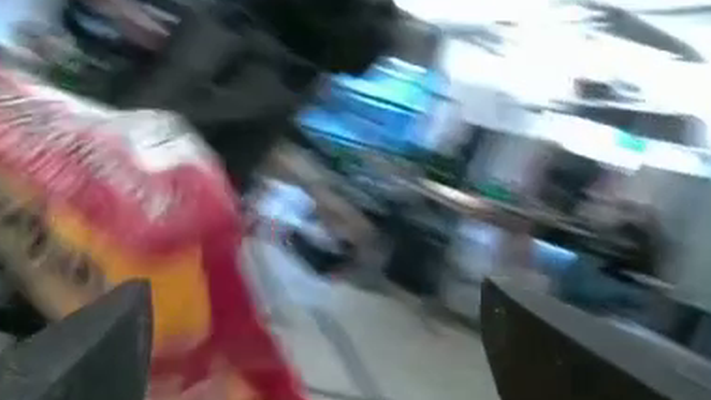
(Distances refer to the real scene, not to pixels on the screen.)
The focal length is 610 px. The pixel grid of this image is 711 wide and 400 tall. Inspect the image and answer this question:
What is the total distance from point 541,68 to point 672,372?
16.981 ft

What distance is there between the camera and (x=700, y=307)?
437.2 cm

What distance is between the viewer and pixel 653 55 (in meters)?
4.725

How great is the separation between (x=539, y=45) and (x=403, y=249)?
1.910m

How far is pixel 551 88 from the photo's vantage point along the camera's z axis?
16.252 feet

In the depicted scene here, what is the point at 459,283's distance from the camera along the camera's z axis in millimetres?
4966

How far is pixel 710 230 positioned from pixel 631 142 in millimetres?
793

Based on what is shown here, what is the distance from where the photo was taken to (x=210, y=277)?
0.132 metres

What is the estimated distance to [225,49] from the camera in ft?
0.775

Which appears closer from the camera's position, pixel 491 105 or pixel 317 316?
pixel 317 316

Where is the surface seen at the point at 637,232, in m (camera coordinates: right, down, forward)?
(1.935, 0.228, 4.551)

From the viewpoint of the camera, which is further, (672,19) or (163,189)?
(672,19)

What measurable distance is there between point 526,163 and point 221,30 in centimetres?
482.7

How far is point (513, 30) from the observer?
4.939 m

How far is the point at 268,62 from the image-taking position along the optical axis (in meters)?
0.253

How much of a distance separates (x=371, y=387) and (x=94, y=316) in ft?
10.136

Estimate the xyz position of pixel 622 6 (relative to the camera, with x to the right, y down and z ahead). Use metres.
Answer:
(1.860, -1.374, 4.586)

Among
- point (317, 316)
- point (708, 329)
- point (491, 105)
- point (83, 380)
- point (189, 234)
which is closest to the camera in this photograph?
point (83, 380)

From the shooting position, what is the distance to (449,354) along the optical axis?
155.54 inches

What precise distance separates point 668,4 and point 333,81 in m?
4.865

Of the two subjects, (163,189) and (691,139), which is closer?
(163,189)

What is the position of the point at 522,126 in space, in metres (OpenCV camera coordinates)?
(1.289, -0.583, 5.005)

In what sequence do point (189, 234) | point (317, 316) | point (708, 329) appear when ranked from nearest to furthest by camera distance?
point (189, 234)
point (317, 316)
point (708, 329)
